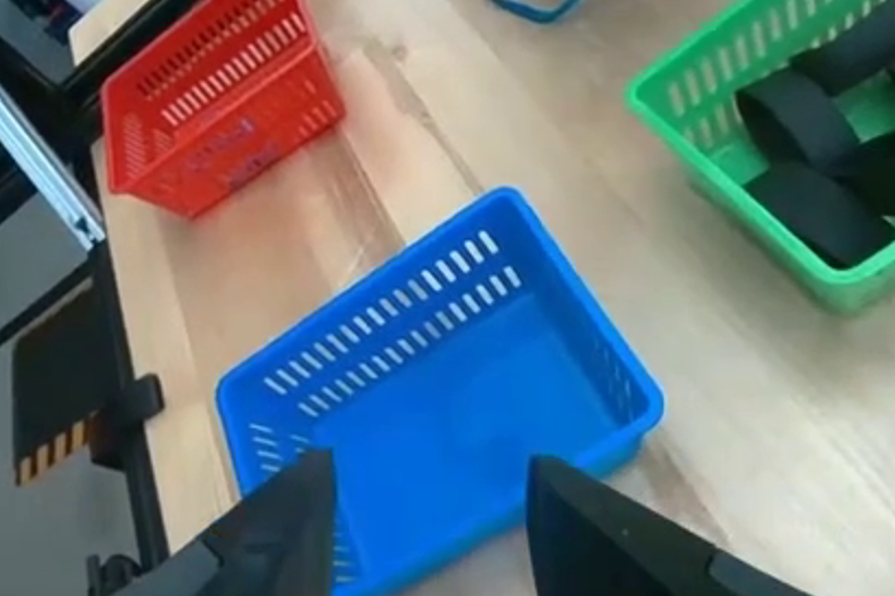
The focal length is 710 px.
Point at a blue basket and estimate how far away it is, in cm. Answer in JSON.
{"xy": [461, 372], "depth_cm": 31.4}
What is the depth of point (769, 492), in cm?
24.1
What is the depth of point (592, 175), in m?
0.323
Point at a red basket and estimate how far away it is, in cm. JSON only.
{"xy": [239, 123], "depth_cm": 40.1}
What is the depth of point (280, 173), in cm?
43.4
